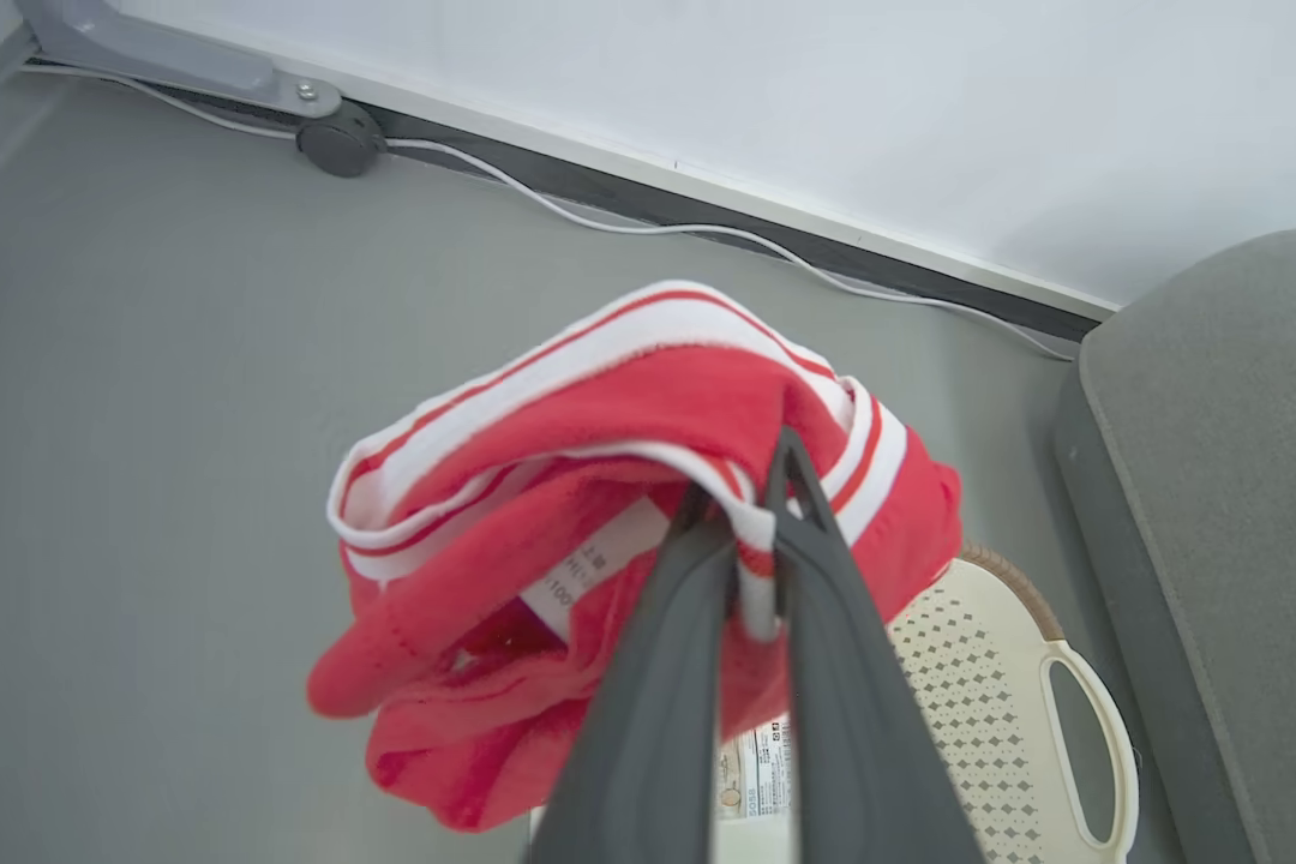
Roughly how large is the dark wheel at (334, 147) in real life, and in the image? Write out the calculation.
Physical span: about 5.5 cm
Endpoints: (317, 167), (367, 112)
Apparent span = sqrt((367 - 317)^2 + (167 - 112)^2) = 74 px
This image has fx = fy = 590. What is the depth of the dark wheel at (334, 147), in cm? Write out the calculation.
Depth = focal length * physical span / apparent span = 590 * 5.5 / 74 = 43.9 cm
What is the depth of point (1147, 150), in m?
0.491
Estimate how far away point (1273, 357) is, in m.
0.372
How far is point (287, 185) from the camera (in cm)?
41.3
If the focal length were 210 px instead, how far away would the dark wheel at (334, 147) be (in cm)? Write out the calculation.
Depth = focal length * physical span / apparent span = 210 * 5.5 / 74 = 15.6 cm
